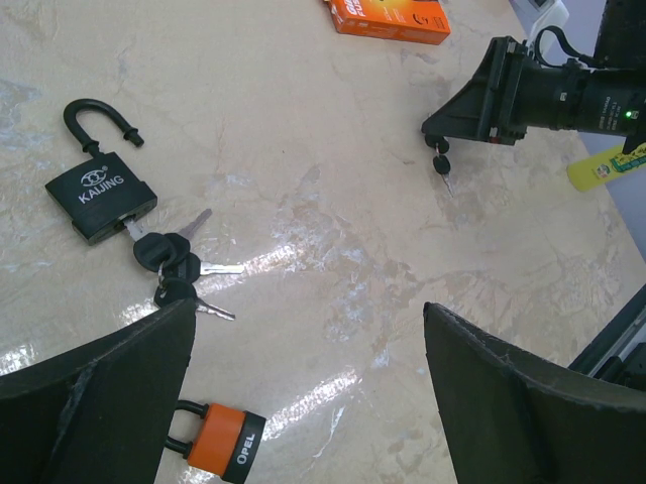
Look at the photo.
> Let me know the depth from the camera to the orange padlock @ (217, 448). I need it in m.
~0.265 m
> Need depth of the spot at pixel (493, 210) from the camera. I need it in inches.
~19.9 in
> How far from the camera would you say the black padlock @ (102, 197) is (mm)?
~271 mm
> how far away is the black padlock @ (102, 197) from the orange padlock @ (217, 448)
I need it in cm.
~19.0 cm
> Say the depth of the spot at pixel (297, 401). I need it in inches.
~12.6 in
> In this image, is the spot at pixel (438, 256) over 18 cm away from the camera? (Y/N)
Y
